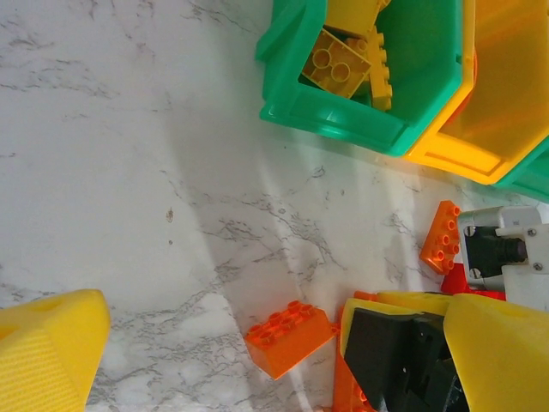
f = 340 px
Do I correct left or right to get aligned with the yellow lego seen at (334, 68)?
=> right
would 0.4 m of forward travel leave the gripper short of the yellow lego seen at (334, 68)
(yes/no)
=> no
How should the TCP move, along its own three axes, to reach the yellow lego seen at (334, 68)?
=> 0.038 m right; 0.041 m up; 0.181 m forward
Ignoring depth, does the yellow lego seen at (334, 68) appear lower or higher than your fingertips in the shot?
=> higher
